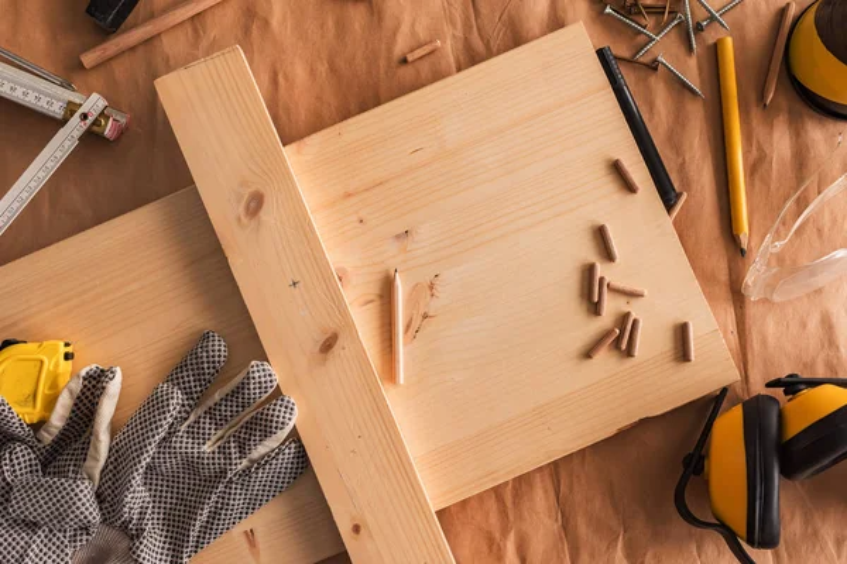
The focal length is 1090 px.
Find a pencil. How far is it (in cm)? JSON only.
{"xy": [731, 138], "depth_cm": 87.5}
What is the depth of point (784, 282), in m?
0.865
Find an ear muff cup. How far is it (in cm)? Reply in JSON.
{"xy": [763, 470], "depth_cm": 76.9}
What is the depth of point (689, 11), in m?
0.889
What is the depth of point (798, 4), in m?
0.898
